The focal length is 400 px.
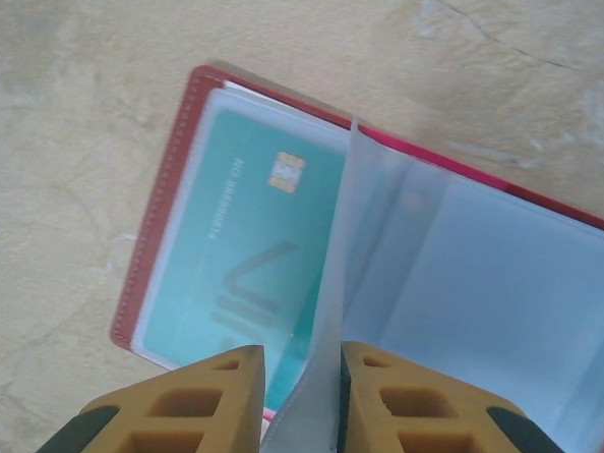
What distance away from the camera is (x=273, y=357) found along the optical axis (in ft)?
0.437

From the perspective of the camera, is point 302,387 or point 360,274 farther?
point 360,274

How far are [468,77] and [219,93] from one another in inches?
3.03

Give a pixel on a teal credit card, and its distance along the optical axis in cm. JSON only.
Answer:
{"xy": [241, 250], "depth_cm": 13.0}

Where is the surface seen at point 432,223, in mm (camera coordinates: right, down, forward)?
(37, -1, 114)

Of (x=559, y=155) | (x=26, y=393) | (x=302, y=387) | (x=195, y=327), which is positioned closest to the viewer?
(x=302, y=387)

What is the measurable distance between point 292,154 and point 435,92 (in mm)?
46

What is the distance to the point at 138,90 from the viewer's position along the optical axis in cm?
14.0

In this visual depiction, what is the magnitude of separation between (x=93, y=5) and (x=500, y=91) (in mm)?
140

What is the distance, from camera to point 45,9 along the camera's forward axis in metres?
0.145

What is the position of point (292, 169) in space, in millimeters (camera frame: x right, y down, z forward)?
(-3, -17, 123)

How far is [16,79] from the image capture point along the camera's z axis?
0.152 meters

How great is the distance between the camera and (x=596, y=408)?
11.0 centimetres

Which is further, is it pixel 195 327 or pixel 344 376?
pixel 195 327

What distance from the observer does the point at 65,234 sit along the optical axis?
15.5 cm

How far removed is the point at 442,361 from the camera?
119mm

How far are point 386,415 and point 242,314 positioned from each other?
0.255 feet

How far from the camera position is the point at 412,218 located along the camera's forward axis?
4.54 inches
